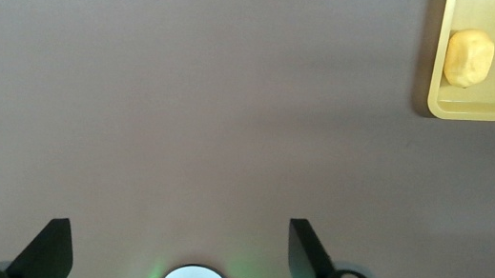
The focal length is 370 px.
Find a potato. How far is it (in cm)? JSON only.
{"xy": [469, 57], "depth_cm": 56.8}
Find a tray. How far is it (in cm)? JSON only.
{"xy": [479, 103], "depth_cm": 62.7}
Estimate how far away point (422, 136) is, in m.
0.643
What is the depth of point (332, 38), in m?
0.607
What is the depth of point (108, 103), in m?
0.654
